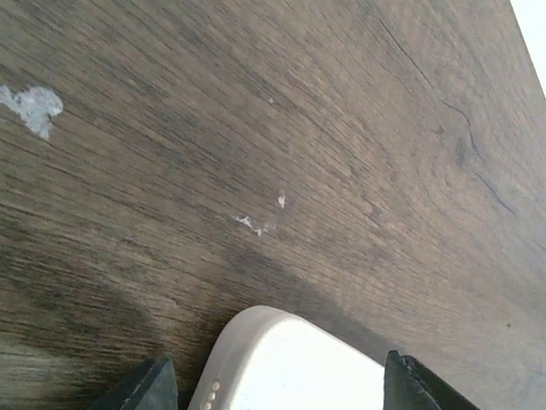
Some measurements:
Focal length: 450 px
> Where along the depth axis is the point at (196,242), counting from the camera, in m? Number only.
0.101
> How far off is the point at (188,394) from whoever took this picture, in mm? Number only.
103
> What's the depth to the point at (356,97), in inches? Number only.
5.5
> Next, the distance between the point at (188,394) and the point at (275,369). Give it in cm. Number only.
2.2
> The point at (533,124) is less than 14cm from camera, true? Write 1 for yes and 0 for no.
0
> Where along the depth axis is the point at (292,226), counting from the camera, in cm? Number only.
12.4
